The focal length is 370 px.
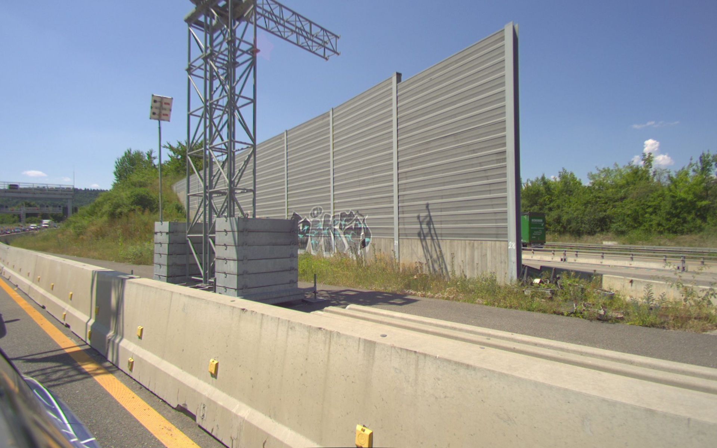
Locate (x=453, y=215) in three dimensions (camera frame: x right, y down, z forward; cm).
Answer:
(258, -17, 951)

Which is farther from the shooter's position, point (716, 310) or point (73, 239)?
point (73, 239)

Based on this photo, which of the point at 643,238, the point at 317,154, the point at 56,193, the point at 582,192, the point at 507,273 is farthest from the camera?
the point at 56,193

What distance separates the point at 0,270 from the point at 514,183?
1640 centimetres

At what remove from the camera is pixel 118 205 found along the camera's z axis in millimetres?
30689

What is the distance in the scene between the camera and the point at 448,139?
9635mm

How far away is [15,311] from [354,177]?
9637mm

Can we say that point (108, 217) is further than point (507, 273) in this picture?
Yes

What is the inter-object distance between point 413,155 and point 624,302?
20.1 ft

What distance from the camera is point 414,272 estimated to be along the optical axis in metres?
10.3

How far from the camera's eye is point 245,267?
627 cm

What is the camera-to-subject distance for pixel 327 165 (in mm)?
15143

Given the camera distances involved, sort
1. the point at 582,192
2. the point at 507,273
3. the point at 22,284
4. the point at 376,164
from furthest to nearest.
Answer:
the point at 582,192 → the point at 376,164 → the point at 22,284 → the point at 507,273

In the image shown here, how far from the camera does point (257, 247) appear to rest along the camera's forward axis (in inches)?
253

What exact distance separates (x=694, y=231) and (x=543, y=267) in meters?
38.0

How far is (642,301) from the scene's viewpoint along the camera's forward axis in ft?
22.6

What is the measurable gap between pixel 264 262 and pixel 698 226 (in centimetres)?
4471

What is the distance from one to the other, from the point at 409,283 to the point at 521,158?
3.79 meters

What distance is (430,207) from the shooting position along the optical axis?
10.2 m

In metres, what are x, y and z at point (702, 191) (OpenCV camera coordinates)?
(34.26, -2.96, 36.49)

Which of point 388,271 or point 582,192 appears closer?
point 388,271

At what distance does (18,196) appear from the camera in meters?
50.9

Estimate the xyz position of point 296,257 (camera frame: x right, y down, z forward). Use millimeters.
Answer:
(-1075, 637, 7066)
